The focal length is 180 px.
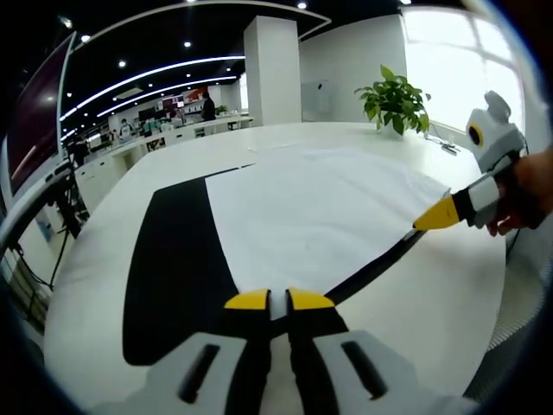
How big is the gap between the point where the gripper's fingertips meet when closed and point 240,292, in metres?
0.033

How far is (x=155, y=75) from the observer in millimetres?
3415

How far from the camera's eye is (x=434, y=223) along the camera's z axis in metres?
0.124

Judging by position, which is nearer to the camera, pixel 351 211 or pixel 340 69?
pixel 351 211

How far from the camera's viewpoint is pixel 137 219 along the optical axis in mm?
219

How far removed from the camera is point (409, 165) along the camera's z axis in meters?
0.356

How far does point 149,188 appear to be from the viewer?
32.6 centimetres

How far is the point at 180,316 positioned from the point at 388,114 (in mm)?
944

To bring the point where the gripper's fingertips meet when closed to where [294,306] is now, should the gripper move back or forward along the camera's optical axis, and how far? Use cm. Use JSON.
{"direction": "back", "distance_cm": 3.2}

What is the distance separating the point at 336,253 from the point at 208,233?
5.24 inches

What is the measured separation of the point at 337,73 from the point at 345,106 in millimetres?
683

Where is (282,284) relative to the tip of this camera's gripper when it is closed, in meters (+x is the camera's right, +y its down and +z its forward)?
(-0.001, -0.001, 0.012)

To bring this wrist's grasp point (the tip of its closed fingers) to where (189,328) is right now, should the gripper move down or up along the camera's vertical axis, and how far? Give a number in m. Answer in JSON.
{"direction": "down", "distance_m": 0.026}

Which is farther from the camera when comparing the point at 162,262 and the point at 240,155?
the point at 240,155

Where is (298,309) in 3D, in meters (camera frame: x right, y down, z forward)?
(0.010, 0.050, 0.079)

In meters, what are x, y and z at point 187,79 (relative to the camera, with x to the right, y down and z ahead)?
(-3.160, -4.471, 4.571)

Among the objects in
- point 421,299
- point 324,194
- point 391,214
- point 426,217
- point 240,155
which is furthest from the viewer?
point 240,155

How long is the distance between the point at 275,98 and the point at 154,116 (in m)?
3.962

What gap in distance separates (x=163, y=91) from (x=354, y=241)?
7.308 m

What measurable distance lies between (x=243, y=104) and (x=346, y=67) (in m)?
4.247

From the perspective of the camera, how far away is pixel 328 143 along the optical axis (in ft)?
1.721

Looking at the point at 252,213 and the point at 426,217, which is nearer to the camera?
the point at 426,217

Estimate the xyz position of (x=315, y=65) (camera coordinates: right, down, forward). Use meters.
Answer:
(0.742, -2.852, 2.772)

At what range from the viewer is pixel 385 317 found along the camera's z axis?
94mm

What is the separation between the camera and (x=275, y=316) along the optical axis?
0.109 meters

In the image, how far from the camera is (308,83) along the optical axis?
2.966 meters

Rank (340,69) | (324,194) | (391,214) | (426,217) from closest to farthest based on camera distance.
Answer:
(426,217), (391,214), (324,194), (340,69)
